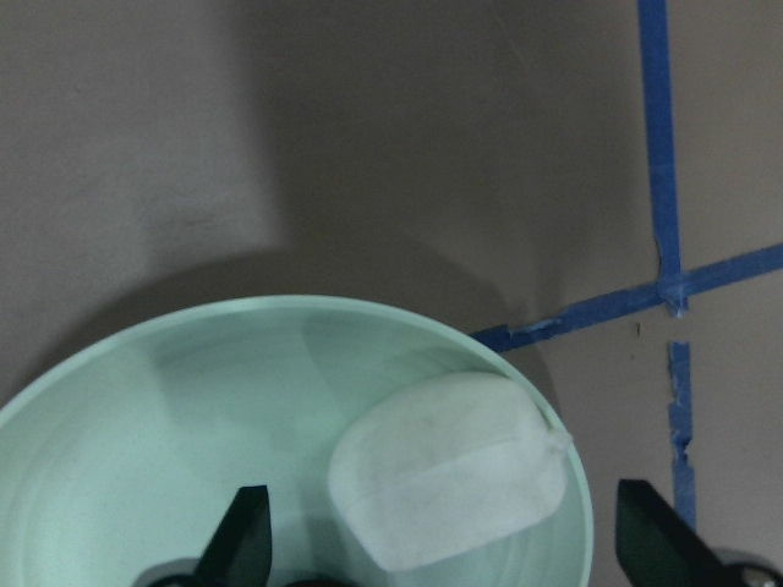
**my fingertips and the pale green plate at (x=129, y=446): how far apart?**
9 centimetres.

